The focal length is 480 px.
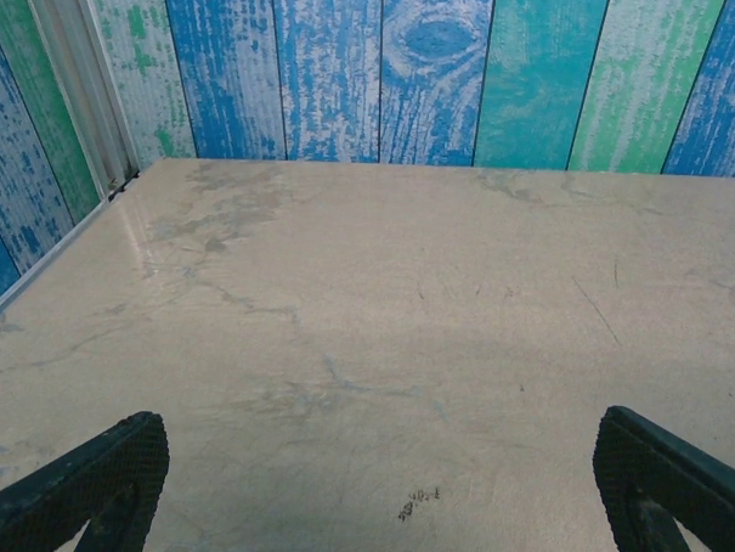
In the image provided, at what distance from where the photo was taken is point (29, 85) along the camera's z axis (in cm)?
39.2

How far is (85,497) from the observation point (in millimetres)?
73

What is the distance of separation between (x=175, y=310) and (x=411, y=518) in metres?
0.188

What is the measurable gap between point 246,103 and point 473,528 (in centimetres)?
41.4

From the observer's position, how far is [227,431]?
0.751 feet

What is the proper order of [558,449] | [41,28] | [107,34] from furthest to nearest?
[107,34] > [41,28] > [558,449]

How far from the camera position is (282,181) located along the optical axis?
1.426 feet

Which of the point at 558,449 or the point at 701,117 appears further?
the point at 701,117

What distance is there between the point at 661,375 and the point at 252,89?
0.409 meters

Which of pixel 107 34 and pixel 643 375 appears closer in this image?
pixel 643 375

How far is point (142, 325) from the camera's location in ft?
0.942

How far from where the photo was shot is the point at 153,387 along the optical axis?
0.819 feet

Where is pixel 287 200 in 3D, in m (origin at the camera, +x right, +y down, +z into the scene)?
(-0.069, -0.065, 0.408)

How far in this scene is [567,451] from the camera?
0.219m

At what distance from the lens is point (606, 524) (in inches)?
7.59

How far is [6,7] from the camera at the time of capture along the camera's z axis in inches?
14.39

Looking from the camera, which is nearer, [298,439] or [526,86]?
[298,439]

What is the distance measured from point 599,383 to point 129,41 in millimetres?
476

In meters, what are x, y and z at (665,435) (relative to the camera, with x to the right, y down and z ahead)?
(0.049, 0.027, 0.077)

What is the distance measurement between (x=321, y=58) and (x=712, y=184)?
383 mm

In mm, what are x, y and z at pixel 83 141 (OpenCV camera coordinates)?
(-275, -130, 458)

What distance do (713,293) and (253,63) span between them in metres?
0.417

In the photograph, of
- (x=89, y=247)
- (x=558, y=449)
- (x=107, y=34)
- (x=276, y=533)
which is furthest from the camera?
(x=107, y=34)
